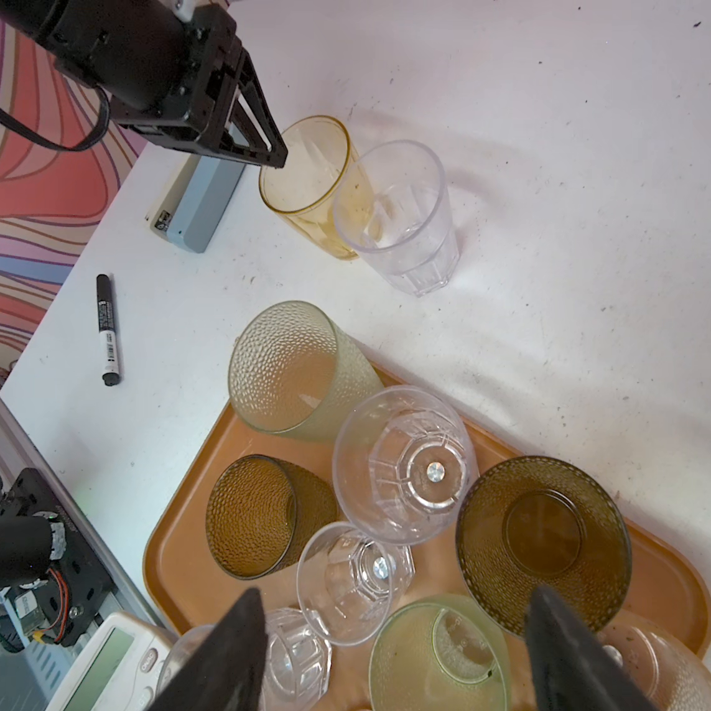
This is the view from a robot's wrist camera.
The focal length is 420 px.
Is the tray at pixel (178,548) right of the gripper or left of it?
Left.

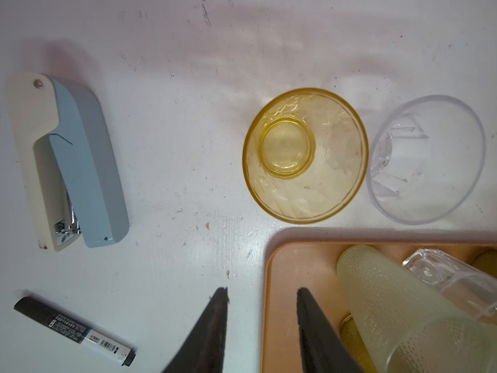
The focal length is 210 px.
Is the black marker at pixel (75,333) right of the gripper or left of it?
Left.

